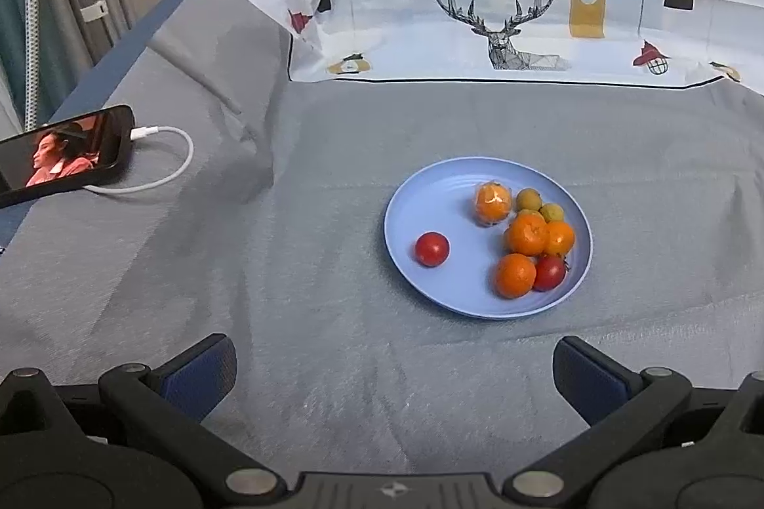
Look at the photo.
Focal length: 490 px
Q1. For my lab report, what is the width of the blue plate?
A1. 0.193 metres

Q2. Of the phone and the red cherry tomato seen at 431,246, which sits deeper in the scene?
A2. The red cherry tomato

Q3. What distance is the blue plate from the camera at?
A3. 0.485 metres

